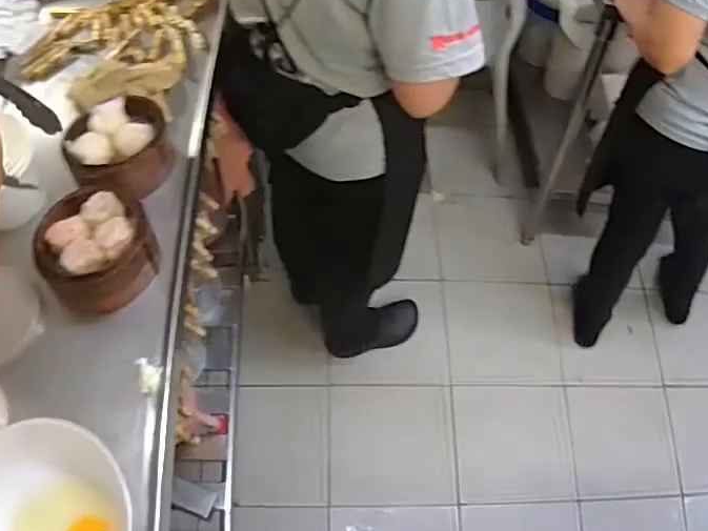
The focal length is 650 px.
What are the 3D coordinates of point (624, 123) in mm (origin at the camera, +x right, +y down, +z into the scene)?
(501, -288, 1133)

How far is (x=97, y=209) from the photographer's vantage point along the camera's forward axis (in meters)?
0.663

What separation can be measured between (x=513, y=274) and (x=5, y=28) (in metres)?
1.410

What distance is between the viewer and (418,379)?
1.615 metres

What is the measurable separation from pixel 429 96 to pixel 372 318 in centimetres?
78.5

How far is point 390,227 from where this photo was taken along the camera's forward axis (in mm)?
1195

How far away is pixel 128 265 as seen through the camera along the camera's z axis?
2.112 feet

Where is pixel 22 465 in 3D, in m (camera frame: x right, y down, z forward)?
(-0.304, 0.170, 0.516)

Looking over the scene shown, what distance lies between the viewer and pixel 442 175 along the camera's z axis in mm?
2019

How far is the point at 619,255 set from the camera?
4.616ft

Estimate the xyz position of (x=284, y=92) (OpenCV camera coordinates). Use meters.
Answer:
(-0.101, -0.266, 0.959)

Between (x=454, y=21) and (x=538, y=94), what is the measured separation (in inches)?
48.39

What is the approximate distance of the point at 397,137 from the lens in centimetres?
100.7

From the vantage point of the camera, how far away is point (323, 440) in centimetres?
151.2

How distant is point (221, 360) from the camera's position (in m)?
1.302
